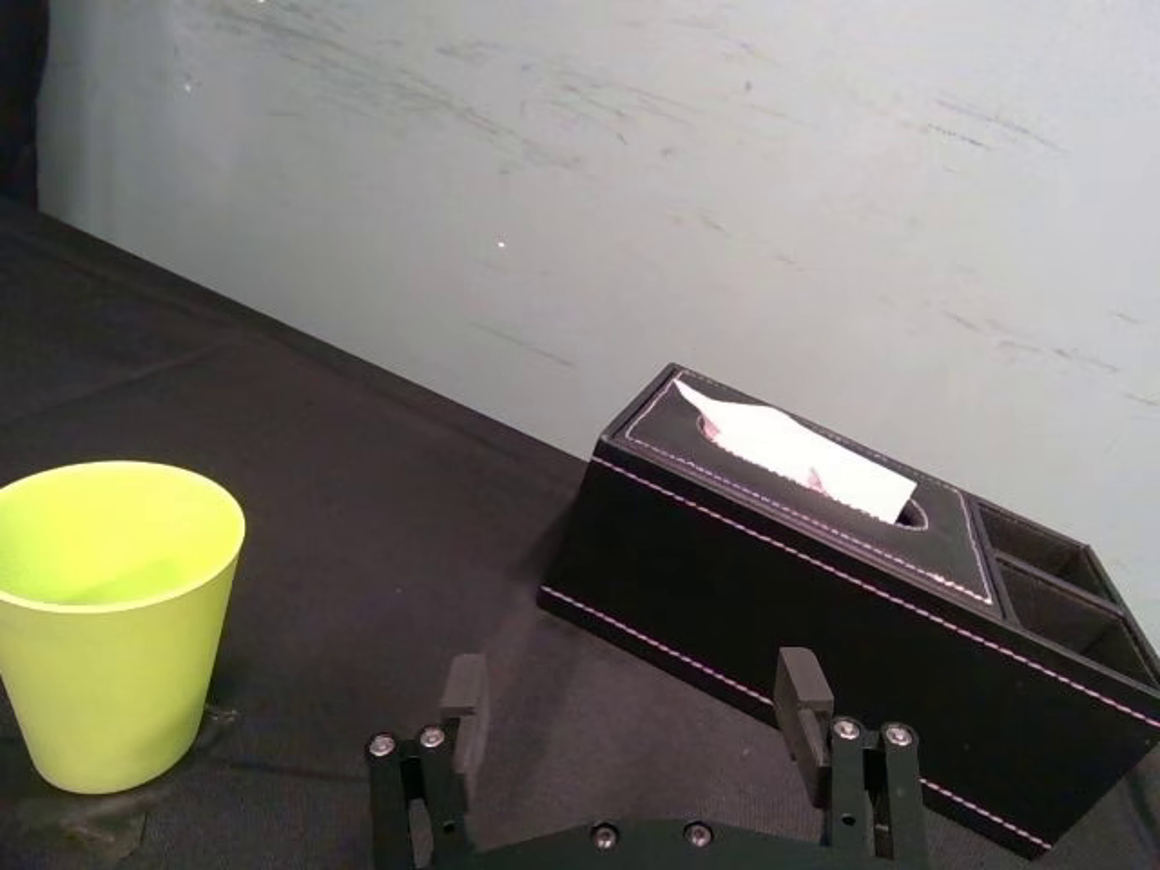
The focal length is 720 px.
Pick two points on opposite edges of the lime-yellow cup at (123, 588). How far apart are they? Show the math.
True size ~ 9.6 cm
Endpoints: (123, 461), (123, 789)
Size in the image = 789 - 461 = 328 px
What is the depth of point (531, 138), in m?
0.668
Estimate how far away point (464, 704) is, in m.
0.156
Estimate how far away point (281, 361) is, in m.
0.460
